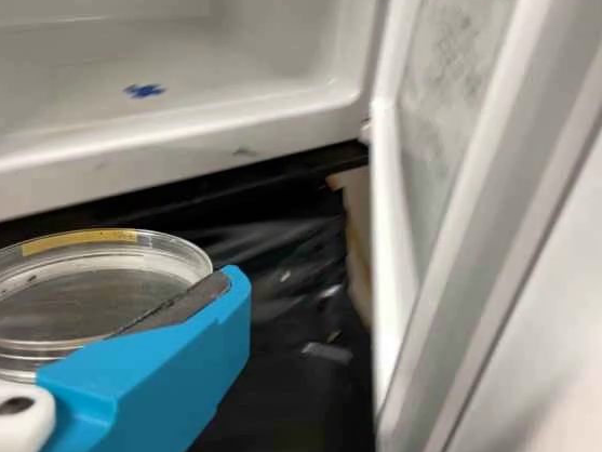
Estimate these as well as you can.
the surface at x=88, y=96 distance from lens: 32.6 cm
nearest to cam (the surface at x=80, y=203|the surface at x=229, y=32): the surface at x=80, y=203
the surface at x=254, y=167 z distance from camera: 34.6 cm
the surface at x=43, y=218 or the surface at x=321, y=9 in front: the surface at x=43, y=218
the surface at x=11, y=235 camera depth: 29.1 cm
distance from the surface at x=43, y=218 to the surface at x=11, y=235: 2.0 cm
